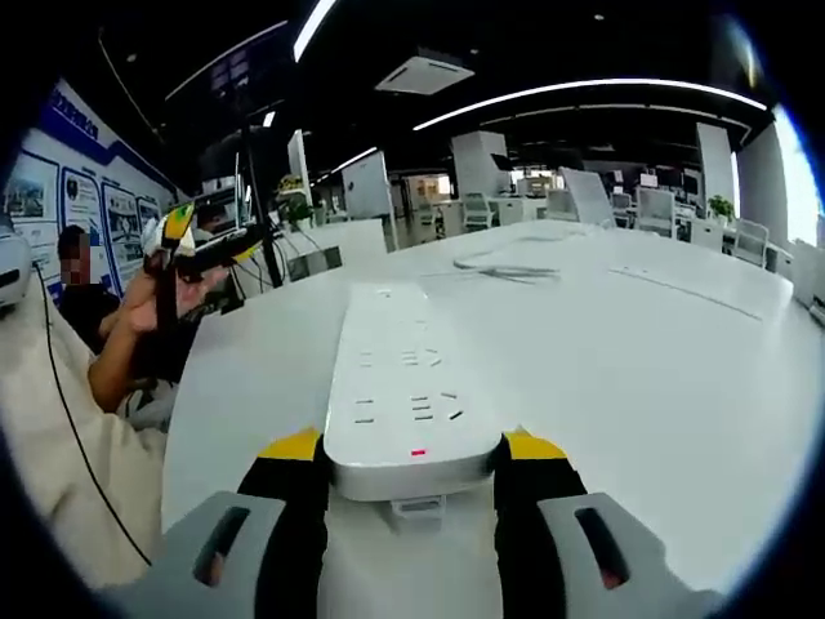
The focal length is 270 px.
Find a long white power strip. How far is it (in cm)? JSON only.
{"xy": [410, 432], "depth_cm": 9.5}
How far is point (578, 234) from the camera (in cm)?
64.8
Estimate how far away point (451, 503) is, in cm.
9.8
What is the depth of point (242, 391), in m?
0.19
